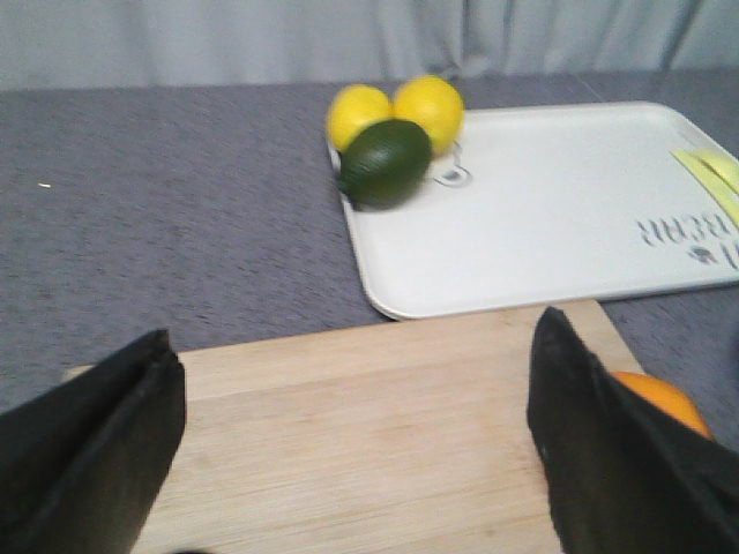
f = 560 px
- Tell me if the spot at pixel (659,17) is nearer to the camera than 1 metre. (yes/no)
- Yes.
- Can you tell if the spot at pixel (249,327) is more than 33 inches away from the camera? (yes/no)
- No.
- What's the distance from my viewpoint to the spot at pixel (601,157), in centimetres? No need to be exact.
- Close to 56 centimetres.
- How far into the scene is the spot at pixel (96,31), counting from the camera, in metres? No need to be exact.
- Estimated at 0.57 metres.
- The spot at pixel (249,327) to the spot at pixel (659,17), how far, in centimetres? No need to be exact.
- I get 63 centimetres.
